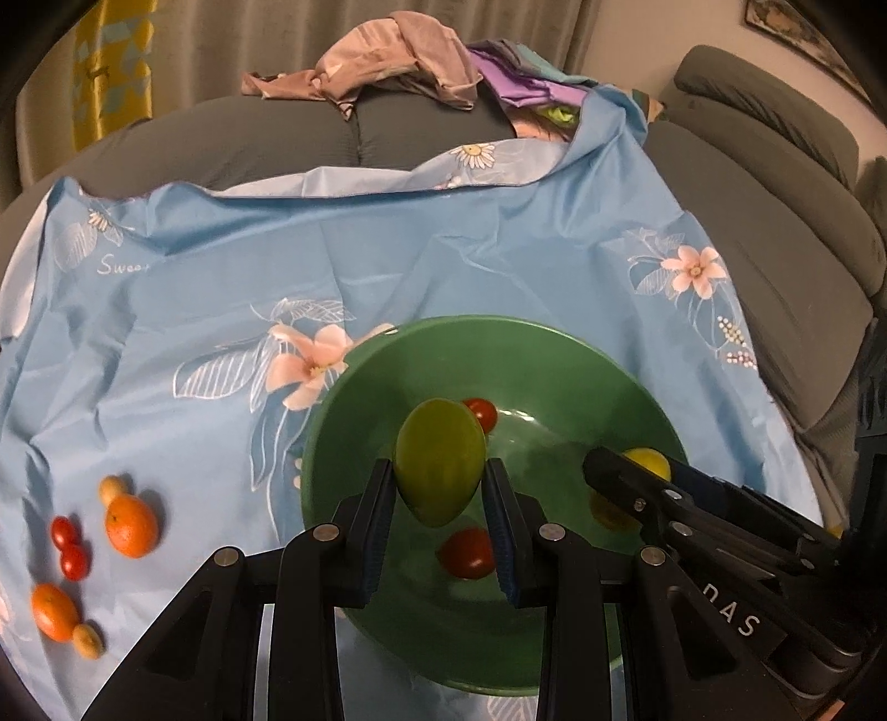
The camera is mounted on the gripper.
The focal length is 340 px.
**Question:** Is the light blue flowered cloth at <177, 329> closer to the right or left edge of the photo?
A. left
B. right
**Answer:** A

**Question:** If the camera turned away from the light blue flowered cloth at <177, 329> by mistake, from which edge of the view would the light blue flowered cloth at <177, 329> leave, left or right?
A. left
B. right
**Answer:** A

